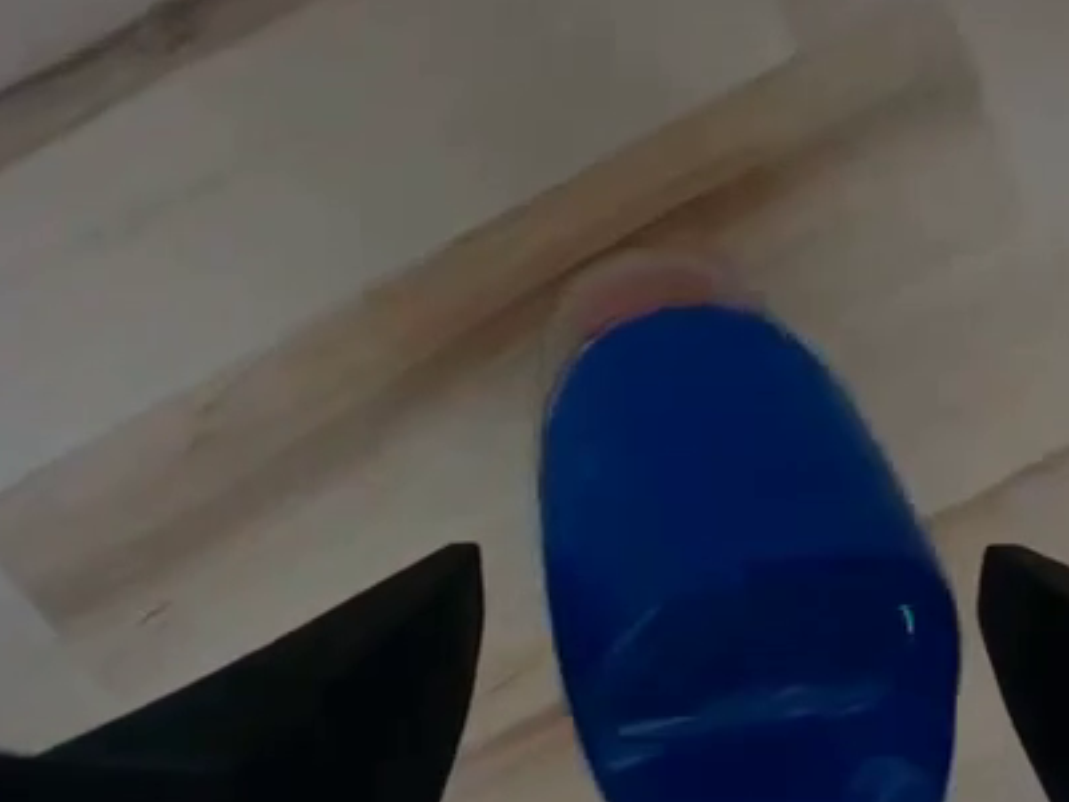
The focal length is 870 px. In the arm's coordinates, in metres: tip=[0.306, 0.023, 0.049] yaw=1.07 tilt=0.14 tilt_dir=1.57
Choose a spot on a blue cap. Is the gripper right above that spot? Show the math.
Blue cap: pixel (737, 614)
Where the gripper would land: (744, 588)
Gap right in the image ≈ -0.007 m
Gap up in the image ≈ 0.013 m, ignoring height (the point only appears below the landing spot because of the viewpoint)
Image right, in the arm's axes = (cos(yaw), sin(yaw)) = (cos(1.07), sin(1.07)) = (0.480, 0.877)
Image up, in the arm's axes = (-sin(yaw), cos(yaw)) = (-0.877, 0.480)
Move = gap right × image right + gap up × image up = -0.007 × (0.480, 0.877) + 0.013 × (-0.877, 0.480) = (-0.015, 0.000) m
Target = tip + move = (0.306, 0.023) + (-0.015, 0.000) = (0.291, 0.023) m
Distance to move = √((-0.015)² + 0.000²) = 0.015 m
Lined up (within 0.02 m)? 0.015 < 0.02, so yes
